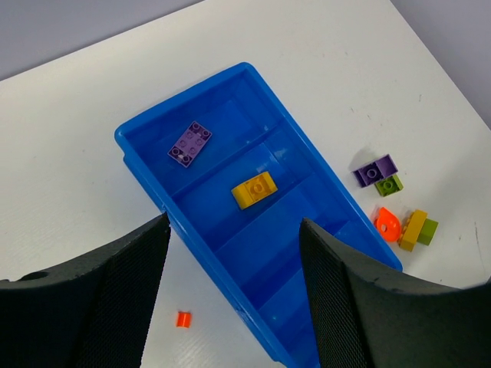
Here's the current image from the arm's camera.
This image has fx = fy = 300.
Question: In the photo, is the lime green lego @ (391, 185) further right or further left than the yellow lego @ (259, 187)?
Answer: right

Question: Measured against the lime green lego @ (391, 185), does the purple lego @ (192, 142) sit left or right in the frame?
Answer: left

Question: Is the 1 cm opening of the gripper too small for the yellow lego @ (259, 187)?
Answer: yes

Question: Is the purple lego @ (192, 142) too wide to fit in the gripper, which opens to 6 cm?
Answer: no

